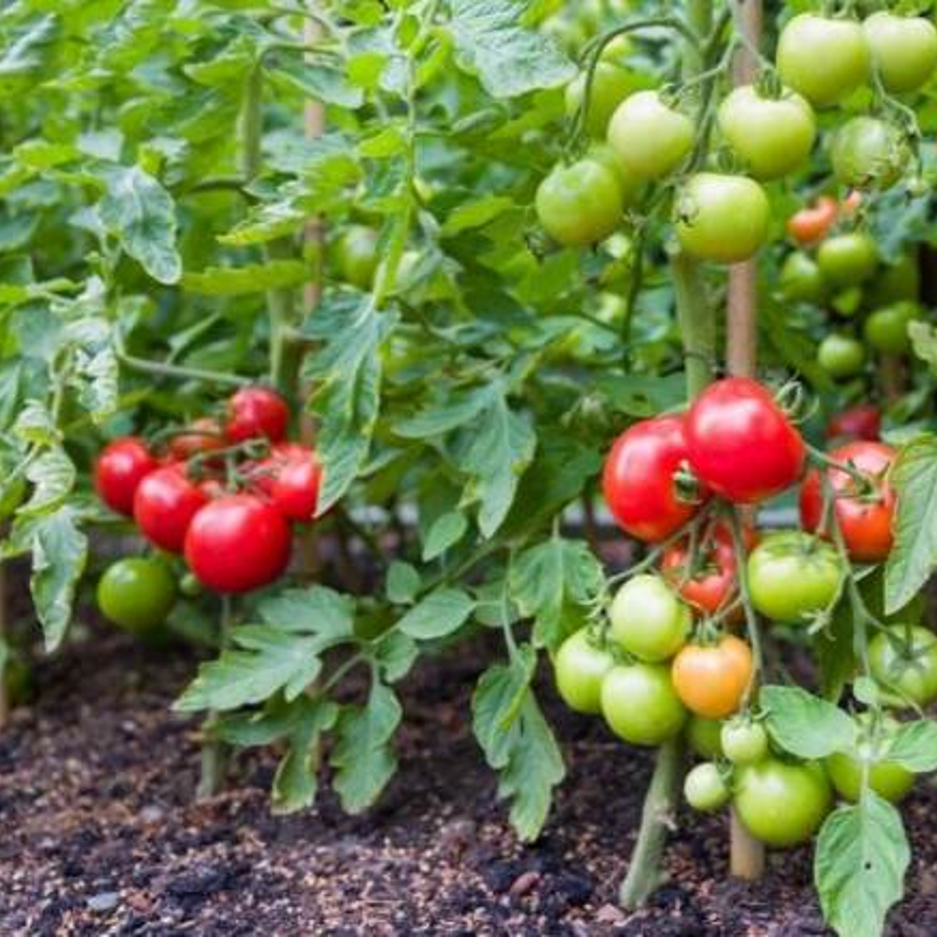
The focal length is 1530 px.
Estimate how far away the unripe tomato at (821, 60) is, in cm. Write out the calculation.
Opposite edges: (775, 60), (868, 60)
True size ≈ 7.1 cm
Apparent size = 868 − 775 = 93 px
Depth = focal length × true size / apparent size = 1530 × 7.1 / 93 = 116.8 cm
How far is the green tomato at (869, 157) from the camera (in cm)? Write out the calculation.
Opposite edges: (828, 152), (911, 152)
True size ≈ 6.5 cm
Apparent size = 911 − 828 = 83 px
Depth = focal length × true size / apparent size = 1530 × 6.5 / 83 = 119.8 cm
